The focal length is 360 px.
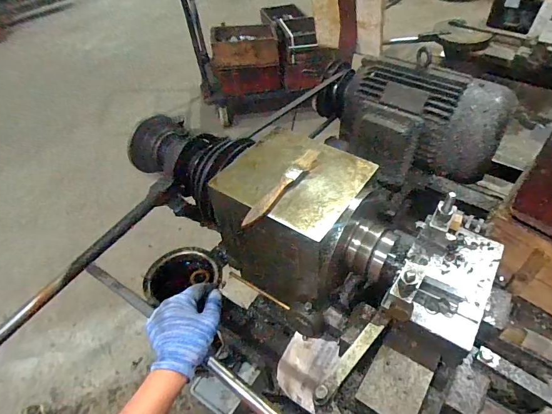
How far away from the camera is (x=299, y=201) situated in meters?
0.442

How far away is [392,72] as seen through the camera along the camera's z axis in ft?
2.208

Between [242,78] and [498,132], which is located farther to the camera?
[242,78]

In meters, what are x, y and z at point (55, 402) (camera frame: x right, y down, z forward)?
(-0.731, 0.654, 1.262)

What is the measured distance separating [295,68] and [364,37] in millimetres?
1410

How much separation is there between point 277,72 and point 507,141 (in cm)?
150.5

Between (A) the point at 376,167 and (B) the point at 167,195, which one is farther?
(B) the point at 167,195

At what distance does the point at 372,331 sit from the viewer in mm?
437

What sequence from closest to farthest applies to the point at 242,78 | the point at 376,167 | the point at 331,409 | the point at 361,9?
the point at 331,409 → the point at 376,167 → the point at 361,9 → the point at 242,78

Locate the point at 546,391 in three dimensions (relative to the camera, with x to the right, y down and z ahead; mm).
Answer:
(319, 218, 391)

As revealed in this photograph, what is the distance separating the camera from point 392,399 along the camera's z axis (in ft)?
1.304

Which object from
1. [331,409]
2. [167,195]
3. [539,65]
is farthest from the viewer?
[539,65]

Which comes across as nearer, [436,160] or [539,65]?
[436,160]

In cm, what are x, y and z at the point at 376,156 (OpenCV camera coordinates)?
(19.4, -9.8, 66.6)

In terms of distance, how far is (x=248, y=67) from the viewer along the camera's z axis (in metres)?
2.182

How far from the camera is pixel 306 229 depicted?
404 mm

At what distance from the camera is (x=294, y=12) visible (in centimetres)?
230.0

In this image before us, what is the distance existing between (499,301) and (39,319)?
1448 millimetres

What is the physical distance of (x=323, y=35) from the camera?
3.221 feet

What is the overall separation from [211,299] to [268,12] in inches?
89.33

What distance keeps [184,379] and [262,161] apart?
0.939ft

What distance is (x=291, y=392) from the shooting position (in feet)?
1.945

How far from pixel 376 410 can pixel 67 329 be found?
1.358 metres
